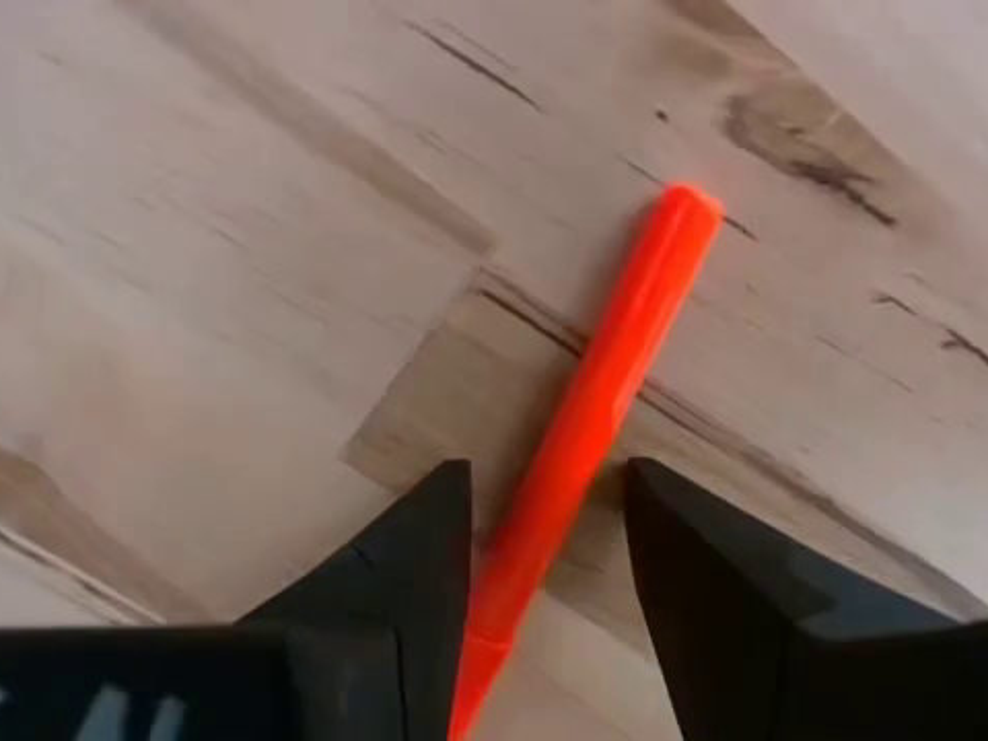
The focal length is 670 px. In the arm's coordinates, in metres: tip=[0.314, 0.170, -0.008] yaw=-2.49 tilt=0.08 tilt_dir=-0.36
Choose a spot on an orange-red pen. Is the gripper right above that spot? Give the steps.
Orange-red pen: pixel (614, 361)
Spot straight below the gripper: (558, 482)
Offset right in the image ≈ 0.008 m
Offset up in the image ≈ 0.022 m
Image right, in the arm's axes = (cos(yaw), sin(yaw)) = (cos(-2.49), sin(-2.49)) = (-0.795, -0.606)
Image up, in the arm's axes = (-sin(yaw), cos(yaw)) = (0.606, -0.795)
Move = offset right × image right + offset up × image up = 0.008 × (-0.795, -0.606) + 0.022 × (0.606, -0.795) = (0.007, -0.022) m
Goal = tip + move = (0.314, 0.170) + (0.007, -0.022) = (0.321, 0.148) m
Distance to move = √(0.007² + (-0.022)²) = 0.023 m
Lined up (within 0.02 m)? 0.023 ≥ 0.02, so no
